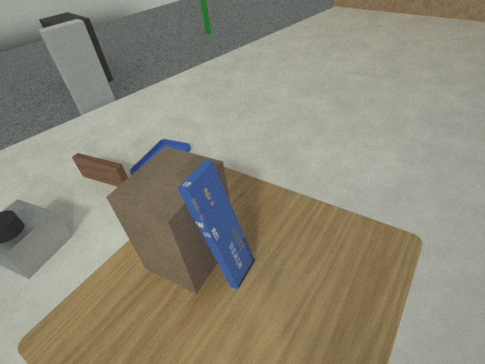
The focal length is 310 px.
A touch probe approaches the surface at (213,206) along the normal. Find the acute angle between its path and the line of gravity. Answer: 76 deg.
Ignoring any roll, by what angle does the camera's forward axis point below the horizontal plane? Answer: 41 deg.
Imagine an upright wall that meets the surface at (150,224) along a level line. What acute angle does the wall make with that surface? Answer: 0 deg.
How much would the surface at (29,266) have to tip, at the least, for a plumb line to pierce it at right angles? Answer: 90 deg.
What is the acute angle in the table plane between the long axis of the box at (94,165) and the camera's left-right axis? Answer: 25 deg.
